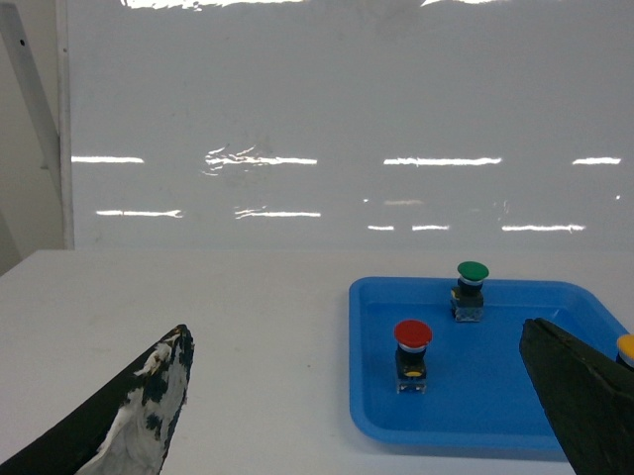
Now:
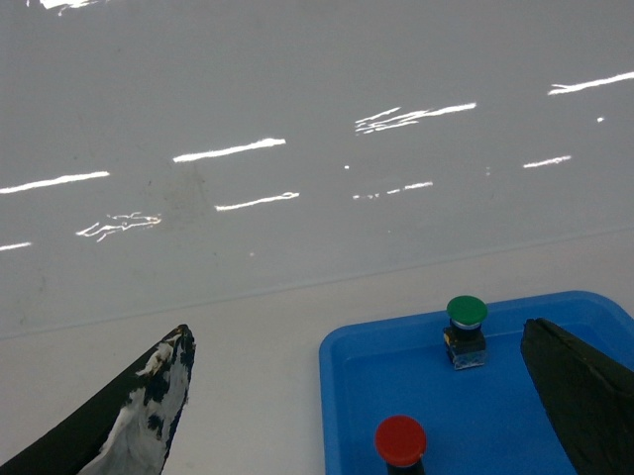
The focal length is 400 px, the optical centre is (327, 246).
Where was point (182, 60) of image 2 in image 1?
[277, 53]
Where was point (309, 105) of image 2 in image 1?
[369, 105]
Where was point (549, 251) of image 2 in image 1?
[545, 258]
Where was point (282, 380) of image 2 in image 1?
[315, 310]
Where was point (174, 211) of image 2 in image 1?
[243, 171]
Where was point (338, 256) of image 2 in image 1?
[369, 233]
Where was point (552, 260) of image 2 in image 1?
[546, 265]
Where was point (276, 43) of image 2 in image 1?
[353, 52]
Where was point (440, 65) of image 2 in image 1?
[479, 92]
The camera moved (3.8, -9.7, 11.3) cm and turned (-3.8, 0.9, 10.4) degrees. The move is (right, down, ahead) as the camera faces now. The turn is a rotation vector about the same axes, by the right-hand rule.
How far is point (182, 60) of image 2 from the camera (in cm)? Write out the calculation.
In image 1: (277, 53)
Lens distortion: small
Corrected for the turn = (277, 53) rotated by (3.8, -0.9, -10.4) degrees = (231, 32)
Parallax in x = 231 - 182 = 49 px
Pixels from centre = 231 - 327 = -96 px
Depth = (focal length * move right - pixels from centre * move ahead) / parallax = (400 * 3.8 - (-96) * 11.3) / 49 = (1520 - (-1084.8)) / 49 = 2604.8 / 49 = 53.2 cm
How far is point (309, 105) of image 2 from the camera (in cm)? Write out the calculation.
In image 1: (369, 105)
Lens distortion: small
Corrected for the turn = (369, 105) rotated by (3.8, -0.9, -10.4) degrees = (334, 70)
Parallax in y = 70 - 105 = -35 px
Pixels from centre = 70 - 246 = -176 px
Depth = (focal length * move down - pixels from centre * move ahead) / parallax = (400 * (-9.7) - (-176) * 11.3) / (-35) = (-3880 - (-1988.8)) / (-35) = -1891.2 / (-35) = 54.0 cm
